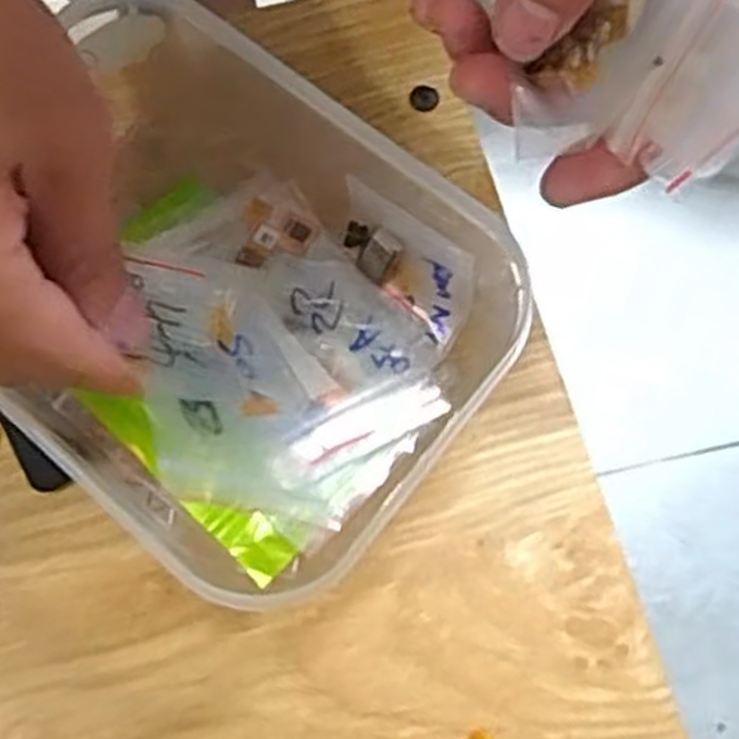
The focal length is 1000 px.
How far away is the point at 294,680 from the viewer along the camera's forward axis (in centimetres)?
31.3

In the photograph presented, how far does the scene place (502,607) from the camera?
32.3 centimetres

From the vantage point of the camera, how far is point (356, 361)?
326mm

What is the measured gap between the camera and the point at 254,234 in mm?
338

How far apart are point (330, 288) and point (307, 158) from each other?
0.048m

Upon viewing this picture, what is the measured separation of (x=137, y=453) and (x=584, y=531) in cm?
14.1

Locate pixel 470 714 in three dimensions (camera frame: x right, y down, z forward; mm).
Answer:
(28, 100, 314)

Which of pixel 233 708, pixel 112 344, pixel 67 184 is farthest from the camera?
pixel 233 708

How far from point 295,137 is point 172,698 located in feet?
0.614

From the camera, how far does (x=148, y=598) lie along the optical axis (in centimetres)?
31.6

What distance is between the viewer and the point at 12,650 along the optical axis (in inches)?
12.14

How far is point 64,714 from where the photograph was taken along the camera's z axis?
305 millimetres

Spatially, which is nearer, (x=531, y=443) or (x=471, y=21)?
(x=471, y=21)

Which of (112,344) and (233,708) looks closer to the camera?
(112,344)

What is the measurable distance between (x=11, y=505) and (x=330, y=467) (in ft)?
0.349

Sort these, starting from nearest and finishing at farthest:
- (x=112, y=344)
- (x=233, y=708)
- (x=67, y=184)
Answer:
(x=67, y=184) < (x=112, y=344) < (x=233, y=708)

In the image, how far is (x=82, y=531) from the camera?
0.319m

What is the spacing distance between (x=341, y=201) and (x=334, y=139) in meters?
0.023

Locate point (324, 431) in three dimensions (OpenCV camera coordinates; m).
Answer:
(-0.015, 0.018, 0.313)

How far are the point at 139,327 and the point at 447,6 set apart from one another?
0.400 ft

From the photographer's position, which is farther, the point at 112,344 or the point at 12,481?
the point at 12,481

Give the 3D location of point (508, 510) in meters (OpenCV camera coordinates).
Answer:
(0.042, 0.043, 0.332)

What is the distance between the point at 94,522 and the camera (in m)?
0.320
